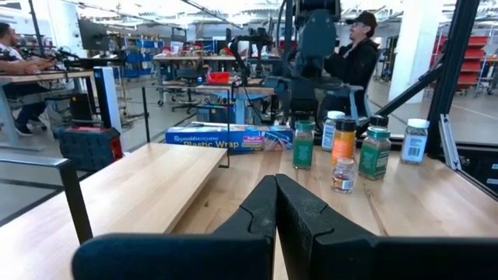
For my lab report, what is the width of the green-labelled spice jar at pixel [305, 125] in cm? 4.3 centimetres.
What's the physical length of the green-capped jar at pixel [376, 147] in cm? 11.4 centimetres.
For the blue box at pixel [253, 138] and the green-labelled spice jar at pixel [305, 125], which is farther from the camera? The blue box.
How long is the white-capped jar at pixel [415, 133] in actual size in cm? 11.0 centimetres.
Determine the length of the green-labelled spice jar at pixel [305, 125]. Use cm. 11.1 centimetres.
